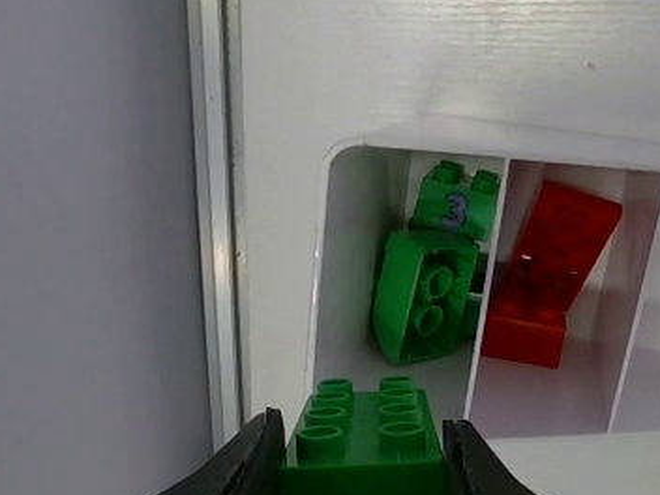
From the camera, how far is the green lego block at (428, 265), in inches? Around 11.0 in
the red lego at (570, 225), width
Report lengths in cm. Around 3.2 cm
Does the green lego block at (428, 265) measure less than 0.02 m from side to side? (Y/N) N
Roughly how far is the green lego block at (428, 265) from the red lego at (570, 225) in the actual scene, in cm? Around 5.8 cm
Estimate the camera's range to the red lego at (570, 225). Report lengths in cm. Around 28.5 cm
